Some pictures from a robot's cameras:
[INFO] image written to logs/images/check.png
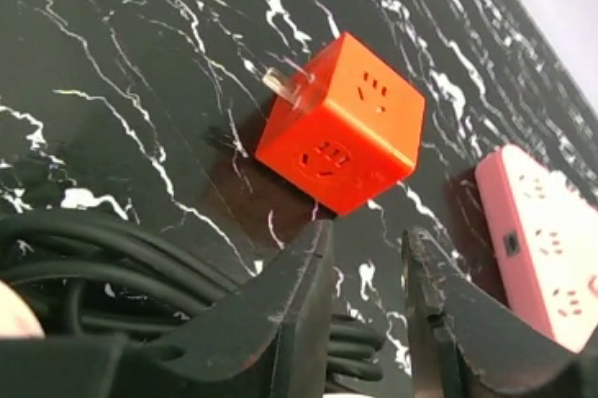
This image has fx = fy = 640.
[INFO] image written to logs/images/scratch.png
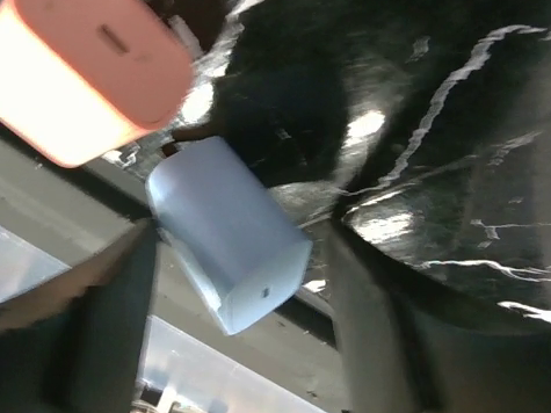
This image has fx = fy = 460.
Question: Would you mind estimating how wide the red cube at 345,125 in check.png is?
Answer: 3.5 in.

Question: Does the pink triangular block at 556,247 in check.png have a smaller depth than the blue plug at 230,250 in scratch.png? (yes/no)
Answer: No.

